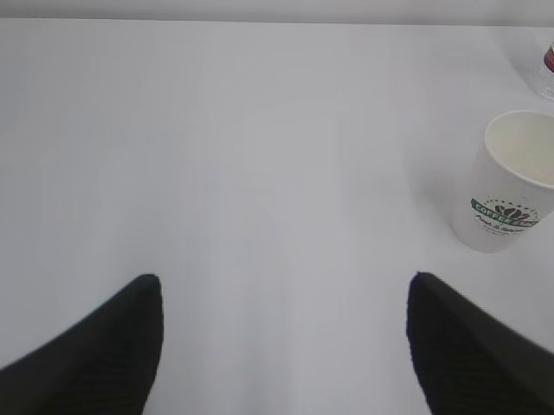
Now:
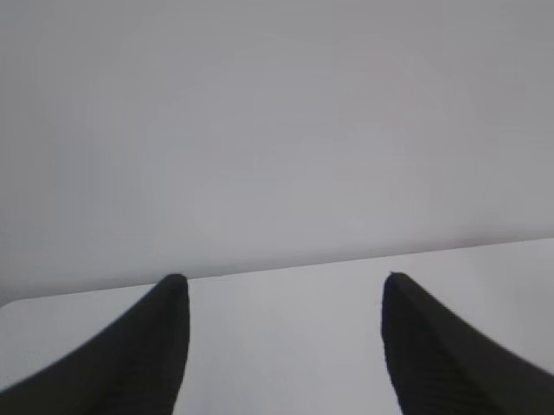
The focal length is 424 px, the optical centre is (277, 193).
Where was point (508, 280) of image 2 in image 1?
[428, 45]
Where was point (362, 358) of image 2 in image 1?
[300, 82]
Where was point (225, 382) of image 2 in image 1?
[189, 88]
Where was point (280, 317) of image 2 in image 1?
[237, 53]
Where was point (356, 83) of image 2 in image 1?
out of view
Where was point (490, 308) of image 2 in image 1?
[408, 61]
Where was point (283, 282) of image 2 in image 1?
[242, 30]
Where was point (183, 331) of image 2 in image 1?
on the gripper
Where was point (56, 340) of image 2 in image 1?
[36, 49]
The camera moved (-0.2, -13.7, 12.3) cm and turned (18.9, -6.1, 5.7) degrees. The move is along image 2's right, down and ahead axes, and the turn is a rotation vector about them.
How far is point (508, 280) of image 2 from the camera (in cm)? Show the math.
Same point in image 1: (428, 45)
Lens distortion: small
With the camera's turn undone = (428, 45) rotated by (-18.9, 6.1, -5.7) degrees = (461, 172)
Shift in y = 172 − 280 = -108 px
Pixels from centre = 172 − 193 = -21 px
Depth = (focal length × move down − pixels from centre × move ahead) ÷ shift = (424 × (-13.7) − (-21) × 12.3) ÷ (-108) = (-5808.8 − (-258.3)) ÷ (-108) = -5550.5 ÷ (-108) = 51.4 cm
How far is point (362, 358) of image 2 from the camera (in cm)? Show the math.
Same point in image 1: (300, 82)
Lens distortion: small
With the camera's turn undone = (300, 82) rotated by (-18.9, 6.1, -5.7) degrees = (341, 220)
Shift in y = 220 − 358 = -138 px
Pixels from centre = 220 − 193 = 27 px
Depth = (focal length × move down − pixels from centre × move ahead) ÷ shift = (424 × (-13.7) − 27 × 12.3) ÷ (-138) = (-5808.8 − 332.1) ÷ (-138) = -6140.9 ÷ (-138) = 44.5 cm
